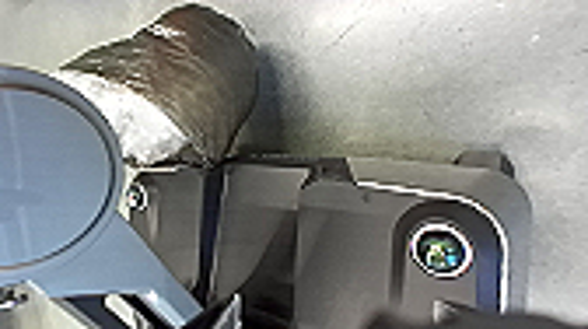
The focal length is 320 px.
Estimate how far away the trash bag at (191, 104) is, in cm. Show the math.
Actual span ≈ 23.5 cm
Edges: (136, 37), (227, 147)
Span in the image = √((227 − 136)² + (147 − 37)²) = 143 px
Depth = focal length × actual span ÷ span in the image = 320 × 23.5 ÷ 143 = 52.6 cm
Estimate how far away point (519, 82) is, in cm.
48.7
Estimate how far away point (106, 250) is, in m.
0.25
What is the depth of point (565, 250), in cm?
47.2
